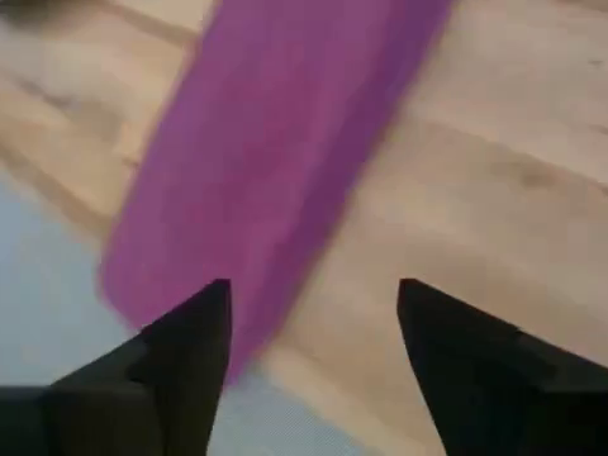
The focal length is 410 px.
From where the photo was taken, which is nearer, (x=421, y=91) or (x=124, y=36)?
(x=421, y=91)

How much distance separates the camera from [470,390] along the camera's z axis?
7.6 centimetres

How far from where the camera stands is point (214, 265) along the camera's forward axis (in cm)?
23.0

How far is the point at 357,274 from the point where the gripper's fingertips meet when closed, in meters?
0.090

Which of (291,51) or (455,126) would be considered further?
(291,51)

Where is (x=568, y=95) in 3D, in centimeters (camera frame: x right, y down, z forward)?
(10.2, -5.1, 16.3)

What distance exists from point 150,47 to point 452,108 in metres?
0.191

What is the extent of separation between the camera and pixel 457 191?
0.179m

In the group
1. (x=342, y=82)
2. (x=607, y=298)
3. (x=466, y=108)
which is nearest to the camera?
(x=607, y=298)

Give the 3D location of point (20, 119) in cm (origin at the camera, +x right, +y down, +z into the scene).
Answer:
(-22.7, -8.7, 31.5)

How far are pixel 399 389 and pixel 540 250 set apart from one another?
0.084 m

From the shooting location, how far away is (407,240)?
0.616 feet

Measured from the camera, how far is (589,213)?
0.524 ft

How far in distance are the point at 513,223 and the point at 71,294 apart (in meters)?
0.280

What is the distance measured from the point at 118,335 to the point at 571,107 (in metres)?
0.273

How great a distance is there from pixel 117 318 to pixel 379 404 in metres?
0.175

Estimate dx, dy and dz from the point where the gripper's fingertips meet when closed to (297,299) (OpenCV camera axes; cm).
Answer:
(-0.8, 1.8, 10.0)

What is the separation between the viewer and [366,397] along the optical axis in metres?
0.194

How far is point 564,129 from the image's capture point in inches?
6.44

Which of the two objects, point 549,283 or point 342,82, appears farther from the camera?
point 342,82

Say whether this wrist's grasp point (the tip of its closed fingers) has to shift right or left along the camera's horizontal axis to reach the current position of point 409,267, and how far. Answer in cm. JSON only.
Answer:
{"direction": "right", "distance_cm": 4.3}

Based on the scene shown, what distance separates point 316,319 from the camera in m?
0.205

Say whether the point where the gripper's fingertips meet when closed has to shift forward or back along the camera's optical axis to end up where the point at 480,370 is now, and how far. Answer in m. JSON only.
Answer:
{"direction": "back", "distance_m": 0.037}

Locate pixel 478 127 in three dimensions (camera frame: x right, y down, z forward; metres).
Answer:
(0.073, -0.042, 0.176)

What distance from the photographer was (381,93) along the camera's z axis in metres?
0.191

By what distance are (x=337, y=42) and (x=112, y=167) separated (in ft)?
0.552

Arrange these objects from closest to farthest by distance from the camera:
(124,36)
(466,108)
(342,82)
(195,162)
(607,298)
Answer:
(607,298) < (466,108) < (342,82) < (195,162) < (124,36)
